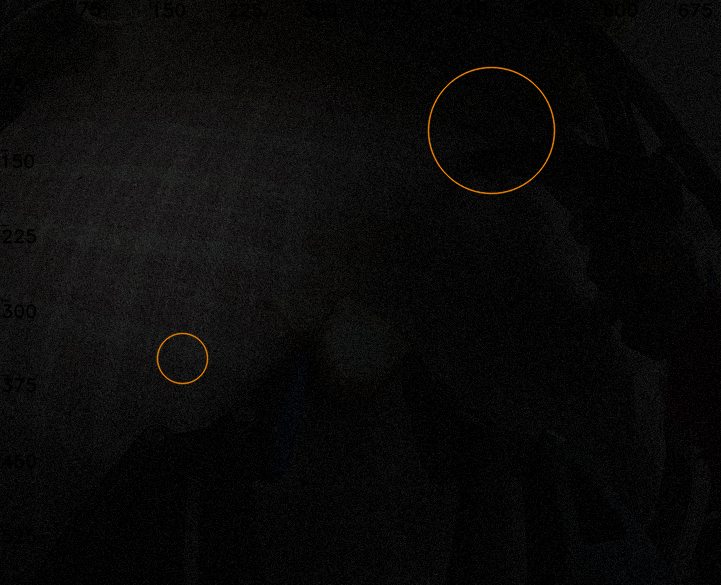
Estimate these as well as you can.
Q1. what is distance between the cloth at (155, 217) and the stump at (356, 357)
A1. It's about 12.4 cm.

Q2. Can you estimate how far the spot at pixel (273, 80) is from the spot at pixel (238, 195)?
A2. Around 14.3 cm, point to point.

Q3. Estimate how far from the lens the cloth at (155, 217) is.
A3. Approximately 12.9 cm.

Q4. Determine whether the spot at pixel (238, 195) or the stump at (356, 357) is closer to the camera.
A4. Going with the stump at (356, 357).

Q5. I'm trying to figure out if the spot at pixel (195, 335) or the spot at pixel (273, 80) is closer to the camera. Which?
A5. Going with the spot at pixel (195, 335).

